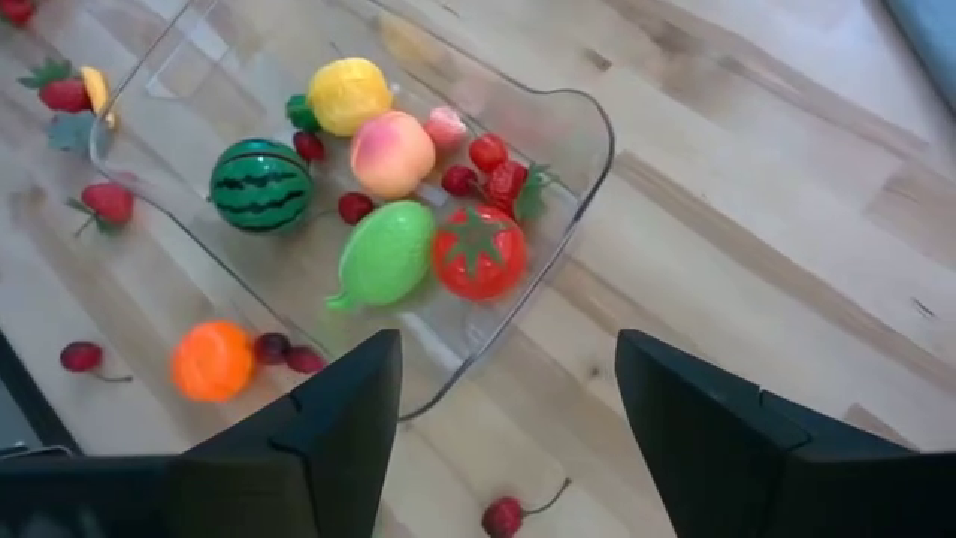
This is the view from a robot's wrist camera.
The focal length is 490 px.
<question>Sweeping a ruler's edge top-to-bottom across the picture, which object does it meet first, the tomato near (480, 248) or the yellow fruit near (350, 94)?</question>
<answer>The yellow fruit.</answer>
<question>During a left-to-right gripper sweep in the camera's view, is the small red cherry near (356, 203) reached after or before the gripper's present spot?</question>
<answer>Before.</answer>
